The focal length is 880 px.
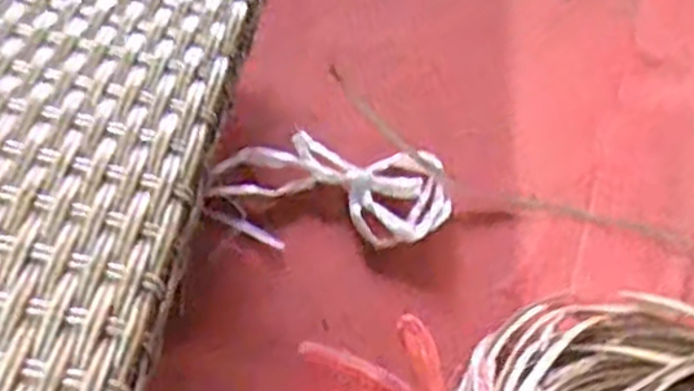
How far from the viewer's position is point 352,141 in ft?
3.097

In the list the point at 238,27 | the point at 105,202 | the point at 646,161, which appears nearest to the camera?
the point at 105,202

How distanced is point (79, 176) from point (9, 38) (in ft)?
0.334

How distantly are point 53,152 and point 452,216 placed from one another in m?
0.551

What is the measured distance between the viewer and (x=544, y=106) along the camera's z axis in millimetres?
1002

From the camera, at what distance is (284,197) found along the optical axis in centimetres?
88.0

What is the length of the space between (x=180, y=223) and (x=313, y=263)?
1.432 feet

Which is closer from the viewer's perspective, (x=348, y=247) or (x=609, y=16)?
(x=348, y=247)

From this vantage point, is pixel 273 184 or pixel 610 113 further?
pixel 610 113

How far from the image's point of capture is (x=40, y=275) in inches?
14.46

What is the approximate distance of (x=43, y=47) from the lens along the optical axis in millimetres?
458

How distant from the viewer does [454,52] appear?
1050mm

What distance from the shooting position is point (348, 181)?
893mm

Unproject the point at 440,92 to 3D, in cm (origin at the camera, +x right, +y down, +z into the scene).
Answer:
(10.6, -11.7, 100.0)

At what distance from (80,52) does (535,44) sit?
0.716 metres

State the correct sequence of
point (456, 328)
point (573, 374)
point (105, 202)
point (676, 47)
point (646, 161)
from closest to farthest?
point (105, 202), point (573, 374), point (456, 328), point (646, 161), point (676, 47)

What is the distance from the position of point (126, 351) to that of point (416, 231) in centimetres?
54.0

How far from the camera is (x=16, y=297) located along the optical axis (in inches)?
14.09

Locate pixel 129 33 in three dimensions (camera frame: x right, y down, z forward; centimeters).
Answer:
(-12.0, -9.0, 48.2)

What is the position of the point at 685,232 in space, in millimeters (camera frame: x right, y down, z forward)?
(355, 39, 934)

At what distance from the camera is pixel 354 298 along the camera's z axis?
0.824 meters

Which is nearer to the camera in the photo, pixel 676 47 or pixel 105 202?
pixel 105 202

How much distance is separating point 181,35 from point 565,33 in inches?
27.77
